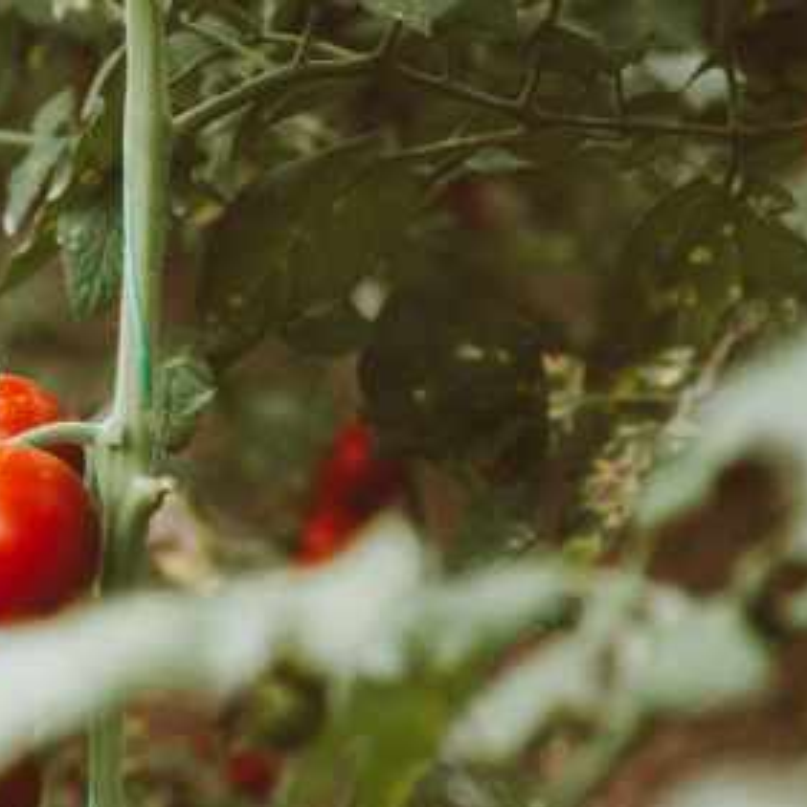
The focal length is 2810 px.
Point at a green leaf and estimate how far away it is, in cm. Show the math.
Location: (302, 251)
Edge pixels: (202, 343), (392, 165)
Size in pixels = sqrt((392 - 202)**2 + (343 - 165)**2) = 260 px
True size ~ 9.8 cm
Distance from the camera = focal length * true size / size in pixels = 2810 * 9.8 / 260 = 105.9 cm
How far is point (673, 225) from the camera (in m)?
1.059
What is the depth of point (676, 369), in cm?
117.6
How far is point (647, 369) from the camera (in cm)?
118.3
